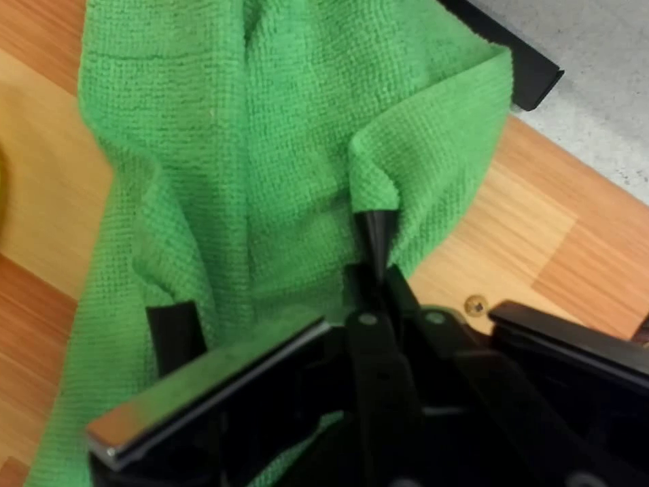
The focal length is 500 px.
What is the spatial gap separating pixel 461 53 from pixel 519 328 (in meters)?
0.11

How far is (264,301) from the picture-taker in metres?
0.17

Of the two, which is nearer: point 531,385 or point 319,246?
point 531,385

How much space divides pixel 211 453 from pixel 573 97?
886mm

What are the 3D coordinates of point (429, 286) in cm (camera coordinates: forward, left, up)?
(18.8, -3.9, -1.6)

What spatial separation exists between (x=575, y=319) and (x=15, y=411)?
21.3cm

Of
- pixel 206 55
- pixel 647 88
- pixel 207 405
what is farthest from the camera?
pixel 647 88

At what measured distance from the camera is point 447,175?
168 mm

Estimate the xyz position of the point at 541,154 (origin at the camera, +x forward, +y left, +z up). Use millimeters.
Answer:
(190, -80, 33)

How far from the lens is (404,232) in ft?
0.54

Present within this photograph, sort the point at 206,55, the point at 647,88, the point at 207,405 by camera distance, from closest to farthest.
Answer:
1. the point at 207,405
2. the point at 206,55
3. the point at 647,88

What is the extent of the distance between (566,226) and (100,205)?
6.79 inches

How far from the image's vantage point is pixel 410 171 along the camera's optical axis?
16.7 cm

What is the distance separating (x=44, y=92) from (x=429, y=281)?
0.16 m

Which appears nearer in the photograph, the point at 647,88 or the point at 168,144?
the point at 168,144

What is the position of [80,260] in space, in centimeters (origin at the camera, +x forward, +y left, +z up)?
(17.8, 8.9, -0.6)

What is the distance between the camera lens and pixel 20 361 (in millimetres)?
179

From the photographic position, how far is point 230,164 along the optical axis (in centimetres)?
16.2

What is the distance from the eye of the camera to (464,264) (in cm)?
18.9

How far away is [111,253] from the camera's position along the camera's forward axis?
0.17 m

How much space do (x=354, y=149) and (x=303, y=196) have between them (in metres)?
0.02

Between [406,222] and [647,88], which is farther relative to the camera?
[647,88]

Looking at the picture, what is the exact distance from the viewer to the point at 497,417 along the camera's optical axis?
87 millimetres
